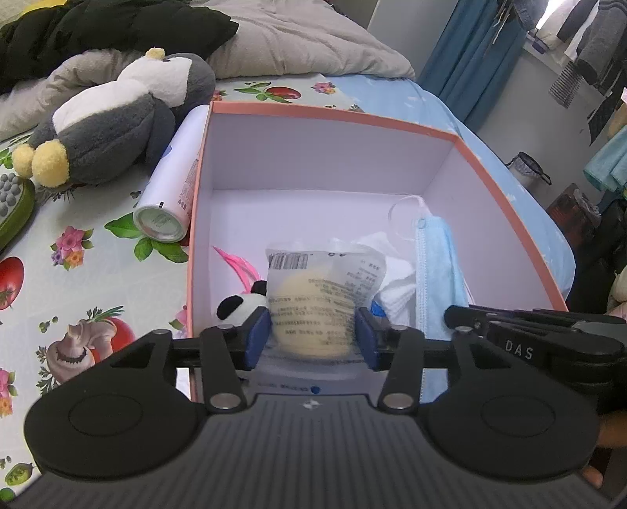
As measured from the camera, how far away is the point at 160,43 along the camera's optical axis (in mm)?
351

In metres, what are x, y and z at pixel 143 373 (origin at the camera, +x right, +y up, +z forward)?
(-0.044, -0.033, 0.061)

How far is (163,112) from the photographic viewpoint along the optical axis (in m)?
0.313

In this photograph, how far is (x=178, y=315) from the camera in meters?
0.243

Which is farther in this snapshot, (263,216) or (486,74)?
(486,74)

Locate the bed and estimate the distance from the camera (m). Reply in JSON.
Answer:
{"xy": [78, 251], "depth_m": 0.244}

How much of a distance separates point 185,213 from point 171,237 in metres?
0.034

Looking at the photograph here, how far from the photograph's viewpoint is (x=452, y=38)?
5.351 feet

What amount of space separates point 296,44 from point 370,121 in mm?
419

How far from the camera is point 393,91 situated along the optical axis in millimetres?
672

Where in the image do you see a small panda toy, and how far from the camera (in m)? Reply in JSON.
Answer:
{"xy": [239, 305], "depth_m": 0.173}

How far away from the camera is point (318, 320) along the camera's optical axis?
141mm

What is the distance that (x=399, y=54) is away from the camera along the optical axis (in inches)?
32.19

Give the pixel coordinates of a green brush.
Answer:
[16, 204]

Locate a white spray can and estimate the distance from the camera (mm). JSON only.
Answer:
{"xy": [173, 184], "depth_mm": 261}

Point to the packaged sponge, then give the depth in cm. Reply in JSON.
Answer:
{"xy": [321, 302], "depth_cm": 14.5}

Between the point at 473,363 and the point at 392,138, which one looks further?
the point at 392,138

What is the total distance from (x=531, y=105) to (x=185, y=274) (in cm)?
231.2

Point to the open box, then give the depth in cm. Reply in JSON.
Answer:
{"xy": [478, 202], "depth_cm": 31.2}

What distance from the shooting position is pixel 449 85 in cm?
183.6

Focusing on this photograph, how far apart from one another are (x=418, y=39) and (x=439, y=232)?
213.8 centimetres

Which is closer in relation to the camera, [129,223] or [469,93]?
[129,223]

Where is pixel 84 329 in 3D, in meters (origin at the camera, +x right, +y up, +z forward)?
(-0.213, -0.077, 0.205)
